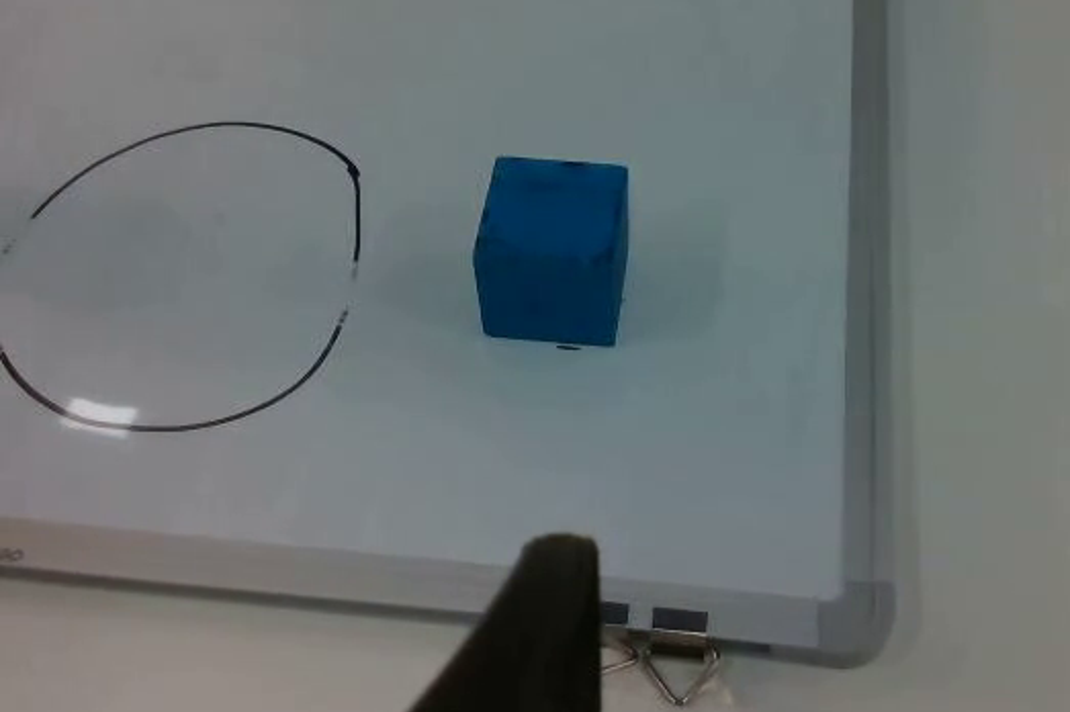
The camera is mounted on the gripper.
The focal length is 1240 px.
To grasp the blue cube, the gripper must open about 5 centimetres.
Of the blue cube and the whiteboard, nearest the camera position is the blue cube.
